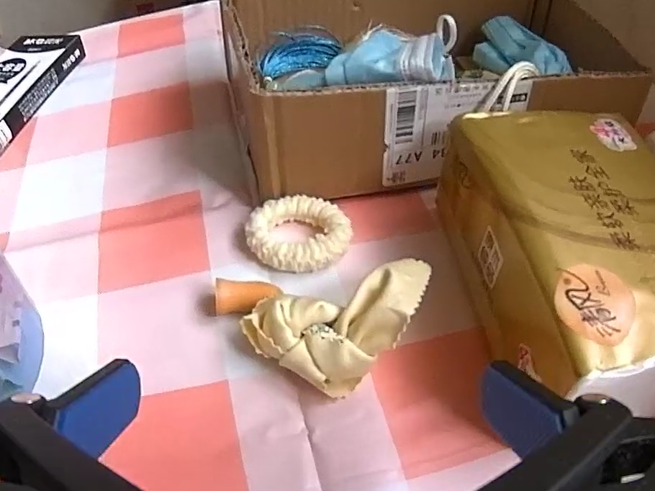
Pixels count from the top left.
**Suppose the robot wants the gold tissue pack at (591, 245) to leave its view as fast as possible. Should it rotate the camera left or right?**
Left.

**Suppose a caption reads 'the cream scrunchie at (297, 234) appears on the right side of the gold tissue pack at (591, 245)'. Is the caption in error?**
Yes.

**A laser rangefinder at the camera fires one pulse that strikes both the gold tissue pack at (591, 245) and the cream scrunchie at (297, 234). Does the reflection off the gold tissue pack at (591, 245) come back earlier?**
Yes.

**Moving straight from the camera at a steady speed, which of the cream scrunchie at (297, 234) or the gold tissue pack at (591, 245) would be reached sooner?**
The gold tissue pack.

